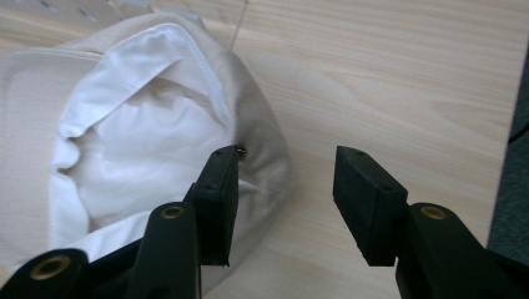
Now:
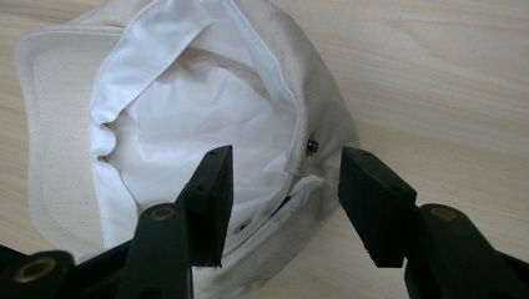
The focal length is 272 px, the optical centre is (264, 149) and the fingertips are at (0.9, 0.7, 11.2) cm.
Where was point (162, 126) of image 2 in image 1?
[126, 145]
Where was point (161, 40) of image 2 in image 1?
[134, 68]
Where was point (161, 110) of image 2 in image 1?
[127, 128]
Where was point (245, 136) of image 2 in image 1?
[200, 156]
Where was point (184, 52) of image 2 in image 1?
[153, 81]
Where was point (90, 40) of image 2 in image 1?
[70, 62]
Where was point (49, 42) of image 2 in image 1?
[31, 61]
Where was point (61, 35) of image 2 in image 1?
[44, 56]
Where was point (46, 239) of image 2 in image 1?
out of view
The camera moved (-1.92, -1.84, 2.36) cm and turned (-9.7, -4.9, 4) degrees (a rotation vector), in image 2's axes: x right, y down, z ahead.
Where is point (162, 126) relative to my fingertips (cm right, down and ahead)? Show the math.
In image 1: (126, 145)
Lens distortion: small
With the camera's turn undone = (126, 145) rotated by (9.7, 4.9, -4) degrees = (151, 108)
Shift in y = 108 − 126 = -18 px
Pixels from centre = 108 − 149 = -41 px
Depth = (focal length × move down − pixels from centre × move ahead) ÷ shift = (272 × (-1.84) − (-41) × 2.36) ÷ (-18) = (-500.48 − (-96.76)) ÷ (-18) = -403.72 ÷ (-18) = 22.4 cm
Right of the camera = (x − centre x) × depth ÷ focal length = (162 − 264) × 22.4 ÷ 272 = -8.4 cm
Down from the camera = (y − centre y) × depth ÷ focal length = (126 − 149) × 22.4 ÷ 272 = -1.9 cm
From the fingertips = (right, down, depth) − fingertips = (-8.4, -1.9, 22.4) − (0.9, 0.7, 11.2) = (-9.3, -2.6, 11.2) cm
Between the fingers? no
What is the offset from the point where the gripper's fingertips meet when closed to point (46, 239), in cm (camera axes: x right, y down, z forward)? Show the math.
In image 1: out of view, so can't triangulate
Depth ≈ 25.5 cm
Right of the camera ≈ -20.6 cm
Down from the camera ≈ 8.6 cm
From the fingertips = (right, down, depth) − fingertips = (-20.6, 8.6, 25.5) − (0.9, 0.7, 11.2) = (-21.5, 7.9, 14.3) cm
Between the fingers? no
